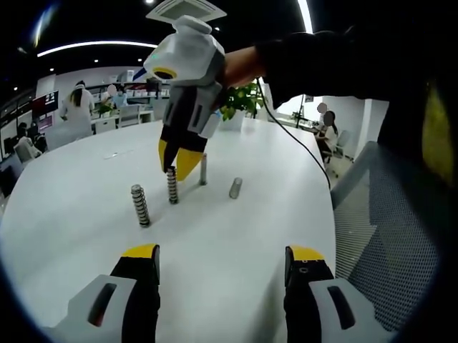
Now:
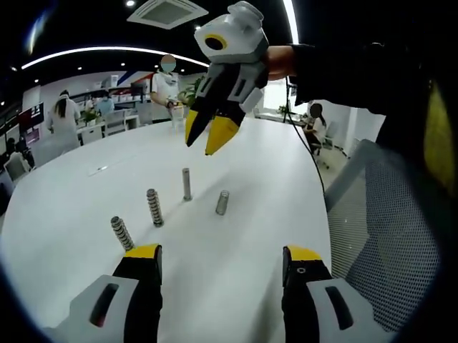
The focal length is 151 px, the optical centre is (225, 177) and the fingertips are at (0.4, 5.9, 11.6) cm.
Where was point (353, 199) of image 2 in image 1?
[357, 198]
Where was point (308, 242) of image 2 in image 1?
[310, 242]
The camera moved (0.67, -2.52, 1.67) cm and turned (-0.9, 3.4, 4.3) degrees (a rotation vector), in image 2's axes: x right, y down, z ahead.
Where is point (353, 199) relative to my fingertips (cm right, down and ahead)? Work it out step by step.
In image 1: (357, 198)
Lens distortion: too large to triangulate
Depth by eye ≈ 21.8 cm
Right of the camera ≈ 25.2 cm
Down from the camera ≈ 4.4 cm
From the fingertips = (right, down, depth) − fingertips = (25.2, 4.4, 21.8) − (0.4, 5.9, 11.6) = (24.8, -1.5, 10.2) cm
Between the fingers? no
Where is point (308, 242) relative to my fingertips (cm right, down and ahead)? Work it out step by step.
In image 1: (310, 242)
Lens distortion: too large to triangulate
Depth by eye ≈ 18.1 cm
Right of the camera ≈ 11.9 cm
Down from the camera ≈ 9.5 cm
From the fingertips = (right, down, depth) − fingertips = (11.9, 9.5, 18.1) − (0.4, 5.9, 11.6) = (11.5, 3.6, 6.5) cm
Between the fingers? no
